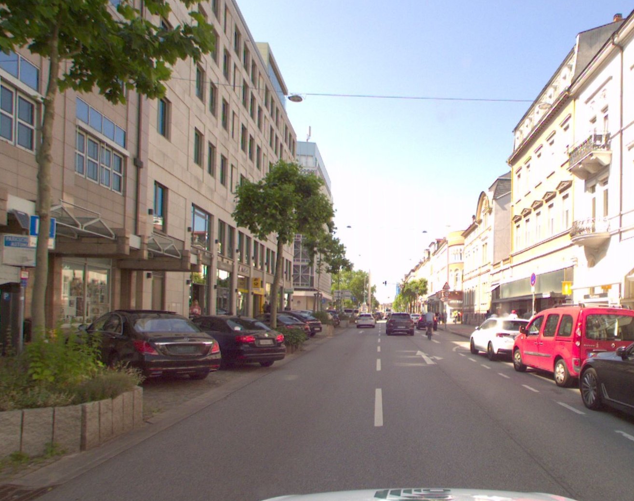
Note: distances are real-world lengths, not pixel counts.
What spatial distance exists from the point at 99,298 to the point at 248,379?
14715 mm

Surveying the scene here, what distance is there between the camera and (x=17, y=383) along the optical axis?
599 cm

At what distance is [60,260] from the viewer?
809 inches

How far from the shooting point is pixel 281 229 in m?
17.2

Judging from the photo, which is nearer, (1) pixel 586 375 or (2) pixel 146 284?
(1) pixel 586 375

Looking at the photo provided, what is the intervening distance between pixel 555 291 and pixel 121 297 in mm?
24163

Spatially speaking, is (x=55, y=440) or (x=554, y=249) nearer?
(x=55, y=440)

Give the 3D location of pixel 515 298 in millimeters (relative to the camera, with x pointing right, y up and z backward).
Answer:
(14895, -3406, -32728)

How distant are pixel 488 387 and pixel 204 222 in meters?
29.1

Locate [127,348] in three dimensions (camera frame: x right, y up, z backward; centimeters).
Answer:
(-354, -192, -971)

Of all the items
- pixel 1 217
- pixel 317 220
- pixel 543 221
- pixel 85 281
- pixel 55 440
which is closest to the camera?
pixel 55 440

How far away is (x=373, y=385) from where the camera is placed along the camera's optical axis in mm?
9570

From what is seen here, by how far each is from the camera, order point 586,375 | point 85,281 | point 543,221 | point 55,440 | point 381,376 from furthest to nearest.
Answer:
point 543,221 > point 85,281 > point 381,376 > point 586,375 > point 55,440

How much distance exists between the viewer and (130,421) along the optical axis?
22.0 feet

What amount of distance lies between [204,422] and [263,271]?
4373cm

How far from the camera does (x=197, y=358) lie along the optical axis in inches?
395

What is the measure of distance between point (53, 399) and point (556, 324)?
916cm

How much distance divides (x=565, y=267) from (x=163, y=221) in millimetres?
23514

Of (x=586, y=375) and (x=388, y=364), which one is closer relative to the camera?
(x=586, y=375)

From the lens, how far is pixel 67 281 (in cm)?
2178

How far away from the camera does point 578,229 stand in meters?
21.8

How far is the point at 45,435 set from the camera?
18.1ft

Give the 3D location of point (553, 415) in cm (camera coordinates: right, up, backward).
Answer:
(350, -239, -618)
